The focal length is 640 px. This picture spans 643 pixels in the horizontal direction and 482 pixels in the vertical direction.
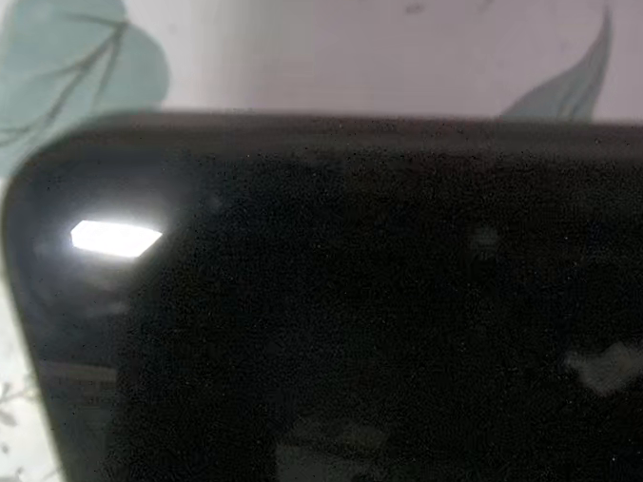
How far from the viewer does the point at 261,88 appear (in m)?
0.082

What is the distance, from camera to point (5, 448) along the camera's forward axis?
10.6 centimetres

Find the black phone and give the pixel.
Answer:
(381, 281)

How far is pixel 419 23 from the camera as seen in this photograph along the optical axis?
0.252 ft

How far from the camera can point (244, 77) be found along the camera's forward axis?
8.2cm

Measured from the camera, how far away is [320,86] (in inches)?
3.19

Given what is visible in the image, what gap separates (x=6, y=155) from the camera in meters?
0.090

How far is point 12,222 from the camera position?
57 mm

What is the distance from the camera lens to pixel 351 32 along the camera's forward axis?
0.257ft
